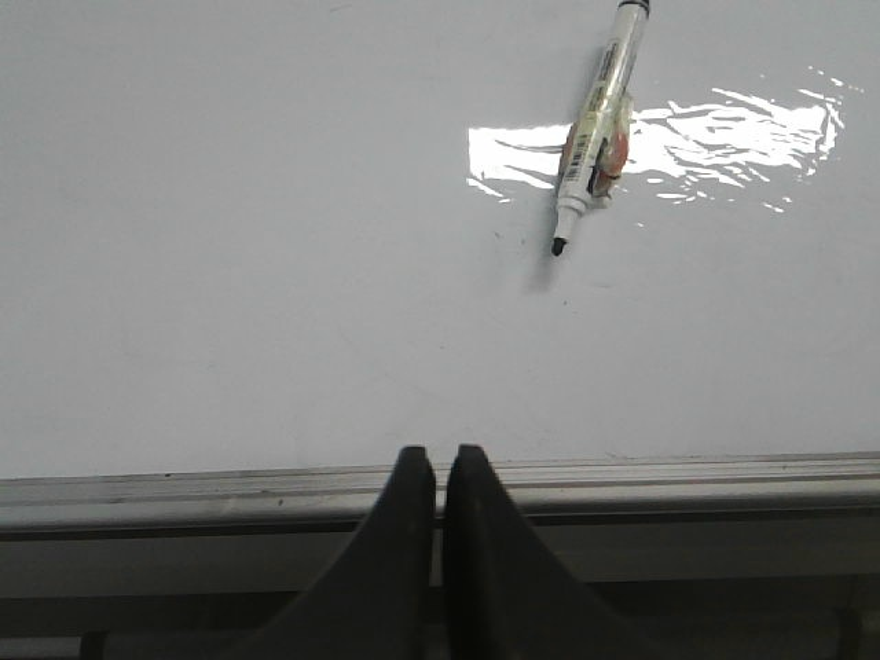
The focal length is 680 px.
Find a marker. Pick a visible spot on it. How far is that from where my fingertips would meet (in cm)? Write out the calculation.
Where the fingertips would meet: at (438, 495), depth ≈ 11.6 cm
Marker: at (594, 157), depth ≈ 30.3 cm
Forward = object depth - fingertip depth = 30.3 - 11.6 = 18.7 cm
Right of the fingertips ≈ 6.9 cm
Down from the fingertips ≈ -9.8 cm
Distance = √(forward² + right² + down²) = √(18.7² + 6.9² + (-9.8)²) = 22.2 cm
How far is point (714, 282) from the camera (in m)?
0.31
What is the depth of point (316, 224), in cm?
32.0
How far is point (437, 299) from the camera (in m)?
0.31
